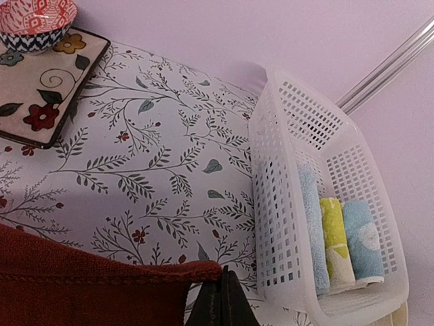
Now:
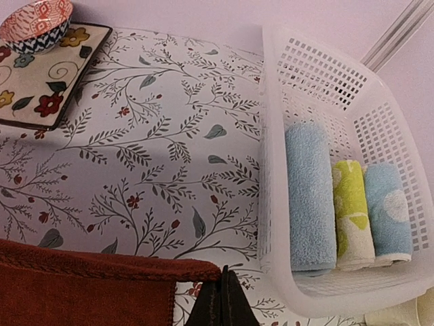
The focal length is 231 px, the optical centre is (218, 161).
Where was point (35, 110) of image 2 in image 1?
[24, 121]
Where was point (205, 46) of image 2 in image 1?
[197, 76]
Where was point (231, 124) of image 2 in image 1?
[226, 159]
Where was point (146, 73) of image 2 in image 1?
[143, 96]
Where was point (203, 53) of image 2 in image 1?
[196, 83]
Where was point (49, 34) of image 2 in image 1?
[49, 35]
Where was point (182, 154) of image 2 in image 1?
[183, 188]
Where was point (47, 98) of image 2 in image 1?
[39, 109]
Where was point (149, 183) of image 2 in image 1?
[154, 216]
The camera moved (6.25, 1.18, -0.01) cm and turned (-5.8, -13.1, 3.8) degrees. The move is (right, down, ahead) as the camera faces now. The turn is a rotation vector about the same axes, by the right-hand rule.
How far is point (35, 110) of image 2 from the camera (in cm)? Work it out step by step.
Same point in image 1: (24, 121)
Lens distortion: too large to triangulate
Depth ≈ 21.0 cm
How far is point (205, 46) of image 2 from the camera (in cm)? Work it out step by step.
Same point in image 1: (197, 76)
Lens distortion: too large to triangulate
Depth ≈ 36.6 cm
